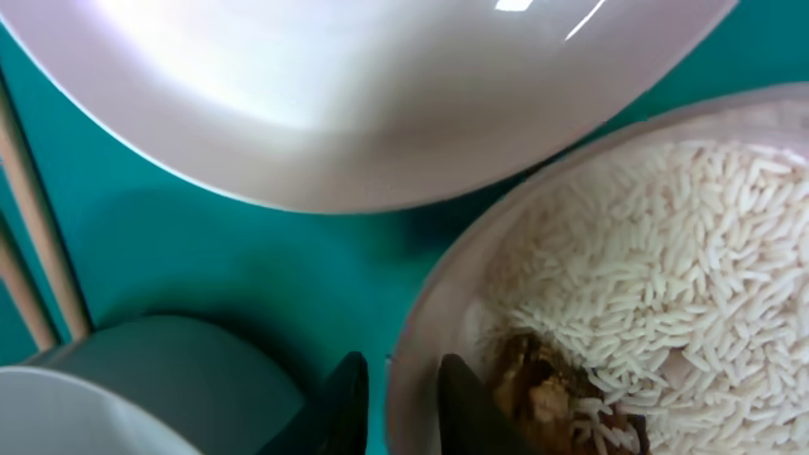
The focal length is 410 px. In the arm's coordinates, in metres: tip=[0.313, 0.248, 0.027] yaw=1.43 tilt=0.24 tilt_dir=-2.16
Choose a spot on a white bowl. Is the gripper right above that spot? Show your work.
White bowl: at (319, 105)
Spot straight below the gripper: (401, 372)
Offset right in the picture: about -0.029 m
Offset up in the picture: about 0.058 m
Picture right, in the arm's axes = (cos(yaw), sin(yaw)) = (cos(1.43), sin(1.43)) = (0.140, 0.990)
Picture up, in the arm's axes = (-sin(yaw), cos(yaw)) = (-0.990, 0.140)
Move = offset right * picture right + offset up * picture up = -0.029 * (0.140, 0.990) + 0.058 * (-0.990, 0.140) = (-0.061, -0.021) m
Goal = tip + move = (0.313, 0.248) + (-0.061, -0.021) = (0.252, 0.227) m
Distance to move = sqrt((-0.061)^2 + (-0.021)^2) = 0.065 m
Lined up (within 0.02 m)? 0.065 >= 0.02, so no
